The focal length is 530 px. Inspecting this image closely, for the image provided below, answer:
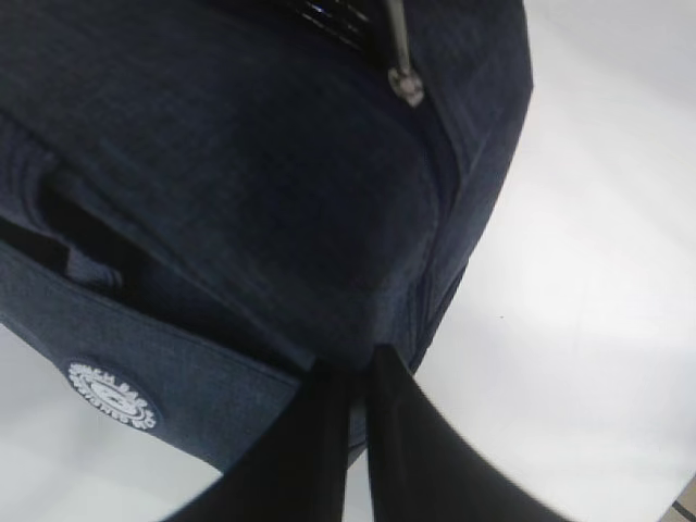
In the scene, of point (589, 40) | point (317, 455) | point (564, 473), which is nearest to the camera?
point (317, 455)

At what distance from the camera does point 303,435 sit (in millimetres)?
82

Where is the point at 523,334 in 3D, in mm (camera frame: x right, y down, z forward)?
(108, 56, 331)

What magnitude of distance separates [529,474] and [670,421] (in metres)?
0.102

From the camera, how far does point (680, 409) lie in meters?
0.332

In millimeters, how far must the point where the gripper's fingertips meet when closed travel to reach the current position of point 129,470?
191

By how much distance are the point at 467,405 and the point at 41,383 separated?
0.735 ft

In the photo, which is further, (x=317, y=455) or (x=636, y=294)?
(x=636, y=294)

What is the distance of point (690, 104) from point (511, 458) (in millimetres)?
310

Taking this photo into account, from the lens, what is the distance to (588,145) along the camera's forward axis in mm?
384

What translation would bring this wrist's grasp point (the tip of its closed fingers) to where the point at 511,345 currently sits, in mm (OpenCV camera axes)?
(97, 27, 207)

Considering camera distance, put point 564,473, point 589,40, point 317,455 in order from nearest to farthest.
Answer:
point 317,455
point 564,473
point 589,40

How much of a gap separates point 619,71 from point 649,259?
0.507 feet

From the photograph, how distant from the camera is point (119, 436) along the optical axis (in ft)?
0.865

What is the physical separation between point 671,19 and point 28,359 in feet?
1.742

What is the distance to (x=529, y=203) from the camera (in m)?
0.360

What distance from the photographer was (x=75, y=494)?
9.89 inches

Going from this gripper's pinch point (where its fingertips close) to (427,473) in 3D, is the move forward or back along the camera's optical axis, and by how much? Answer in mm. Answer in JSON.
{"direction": "back", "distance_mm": 49}

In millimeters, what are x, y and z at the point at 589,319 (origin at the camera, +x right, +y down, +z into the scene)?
(154, 48, 342)

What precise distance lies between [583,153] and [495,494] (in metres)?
0.360

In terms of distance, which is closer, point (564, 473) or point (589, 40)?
point (564, 473)

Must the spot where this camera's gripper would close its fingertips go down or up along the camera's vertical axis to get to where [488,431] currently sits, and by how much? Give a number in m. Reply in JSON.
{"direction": "down", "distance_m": 0.070}

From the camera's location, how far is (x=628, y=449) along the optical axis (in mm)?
316

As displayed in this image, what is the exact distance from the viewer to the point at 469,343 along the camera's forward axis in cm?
32.2

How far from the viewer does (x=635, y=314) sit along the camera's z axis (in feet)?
1.145

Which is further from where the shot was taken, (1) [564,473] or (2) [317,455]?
(1) [564,473]

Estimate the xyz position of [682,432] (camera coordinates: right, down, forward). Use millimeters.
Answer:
(202, 114, 326)
